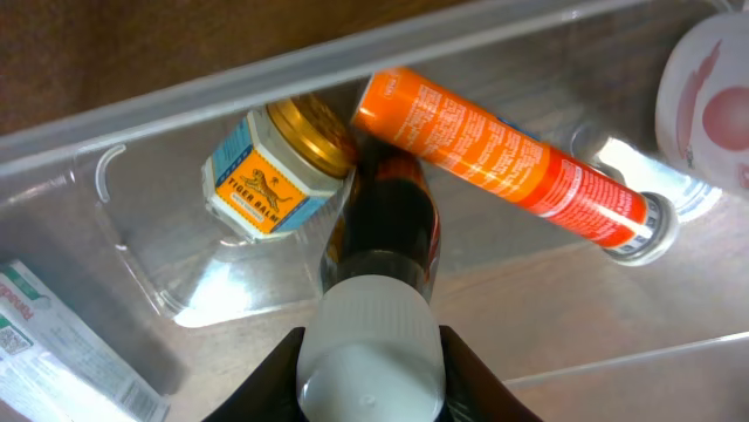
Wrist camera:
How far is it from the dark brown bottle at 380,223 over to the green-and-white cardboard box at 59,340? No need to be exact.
197 mm
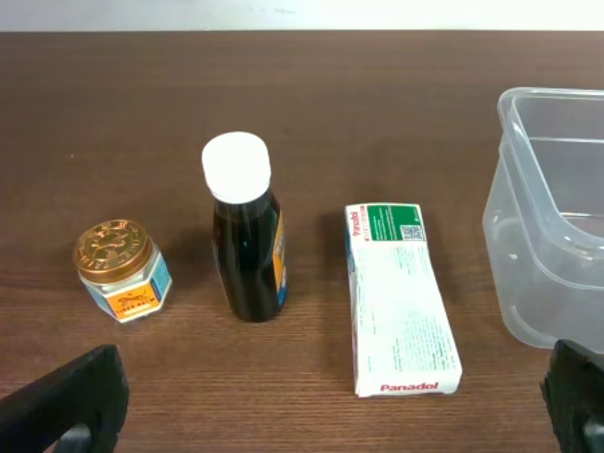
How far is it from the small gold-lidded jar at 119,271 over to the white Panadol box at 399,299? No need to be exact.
150 mm
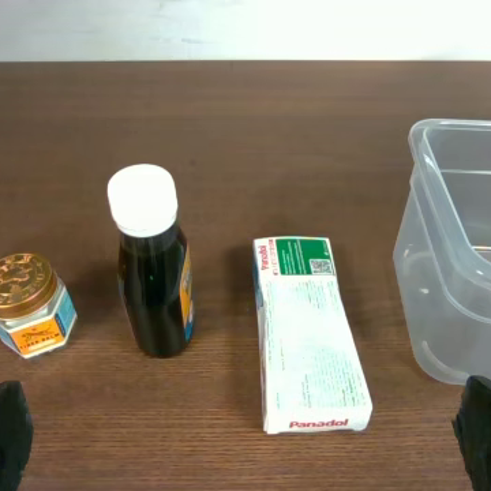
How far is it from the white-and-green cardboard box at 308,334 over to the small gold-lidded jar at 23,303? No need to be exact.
150 mm
